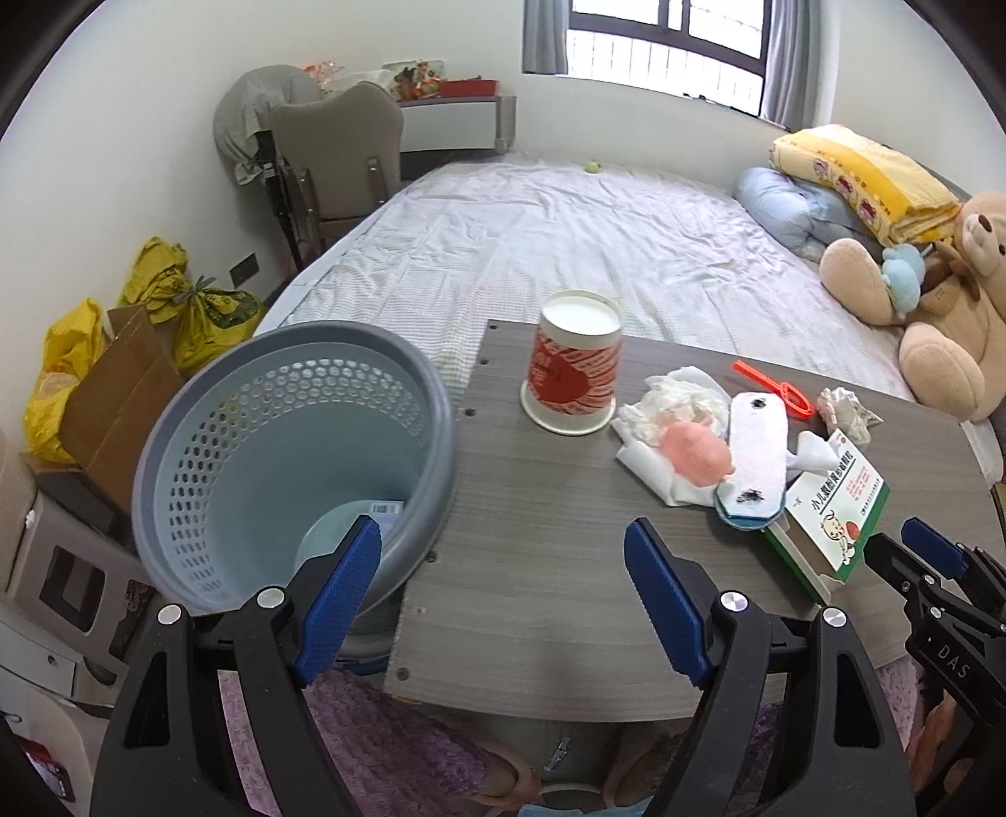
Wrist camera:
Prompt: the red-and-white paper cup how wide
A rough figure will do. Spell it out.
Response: six centimetres

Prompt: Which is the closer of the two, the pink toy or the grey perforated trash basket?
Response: the pink toy

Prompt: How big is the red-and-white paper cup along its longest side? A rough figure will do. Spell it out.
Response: ten centimetres

